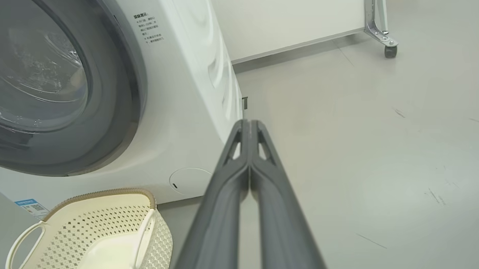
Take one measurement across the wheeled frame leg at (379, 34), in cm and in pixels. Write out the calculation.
True size: about 24.4 cm
Endpoints: (364, 0), (390, 57)
Apparent size = sqrt((390 - 364)^2 + (57 - 0)^2) = 63 px
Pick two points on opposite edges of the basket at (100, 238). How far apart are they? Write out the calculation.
True size: about 31.0 cm
Endpoints: (17, 238), (171, 238)
Apparent size = 171 - 17 = 154 px
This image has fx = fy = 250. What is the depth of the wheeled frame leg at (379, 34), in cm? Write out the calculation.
Distance from the camera = focal length * true size / apparent size = 250 * 24.4 / 63 = 96.8 cm
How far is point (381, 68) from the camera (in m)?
0.92
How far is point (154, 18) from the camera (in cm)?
37.1
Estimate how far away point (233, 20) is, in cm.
97.9
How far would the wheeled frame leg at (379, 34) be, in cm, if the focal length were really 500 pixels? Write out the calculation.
Distance from the camera = focal length * true size / apparent size = 500 * 24.4 / 63 = 193.7 cm
